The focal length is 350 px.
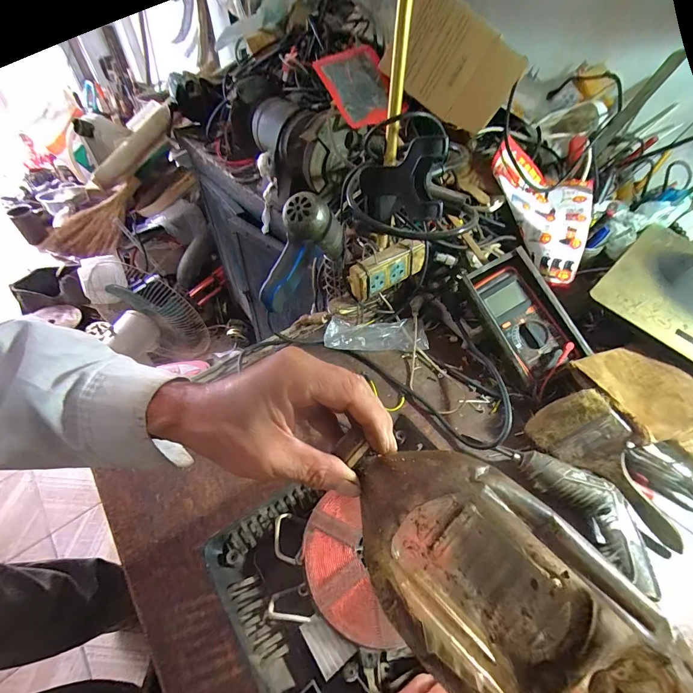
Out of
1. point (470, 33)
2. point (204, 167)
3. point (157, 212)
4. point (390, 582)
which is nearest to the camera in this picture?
point (390, 582)

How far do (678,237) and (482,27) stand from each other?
0.529m

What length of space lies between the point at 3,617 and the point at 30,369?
0.545 m

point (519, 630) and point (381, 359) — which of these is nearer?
point (519, 630)

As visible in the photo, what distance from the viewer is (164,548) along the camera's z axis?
0.394 metres

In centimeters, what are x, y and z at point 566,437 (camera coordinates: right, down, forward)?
(29.1, 12.0, 45.9)

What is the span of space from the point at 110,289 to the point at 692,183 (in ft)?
5.265

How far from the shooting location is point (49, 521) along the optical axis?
1152mm

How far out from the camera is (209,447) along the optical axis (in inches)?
8.83

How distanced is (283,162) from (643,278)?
69.7 centimetres

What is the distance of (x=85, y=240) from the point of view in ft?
5.354

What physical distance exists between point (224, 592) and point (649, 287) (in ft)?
2.330

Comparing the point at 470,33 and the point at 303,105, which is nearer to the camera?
the point at 470,33

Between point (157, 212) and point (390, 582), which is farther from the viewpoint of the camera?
point (157, 212)

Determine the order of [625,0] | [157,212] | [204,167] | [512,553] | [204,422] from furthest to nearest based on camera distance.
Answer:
1. [157,212]
2. [204,167]
3. [625,0]
4. [512,553]
5. [204,422]

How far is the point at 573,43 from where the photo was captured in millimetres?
748

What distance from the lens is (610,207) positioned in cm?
64.8

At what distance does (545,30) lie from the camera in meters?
0.759

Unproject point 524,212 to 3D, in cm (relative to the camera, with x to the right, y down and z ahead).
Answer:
(33.4, -25.2, 65.0)

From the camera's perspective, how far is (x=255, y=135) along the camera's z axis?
764 millimetres

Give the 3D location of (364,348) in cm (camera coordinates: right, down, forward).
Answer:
(3.1, 0.3, 60.7)

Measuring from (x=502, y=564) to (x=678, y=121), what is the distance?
969mm

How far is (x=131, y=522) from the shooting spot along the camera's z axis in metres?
0.410
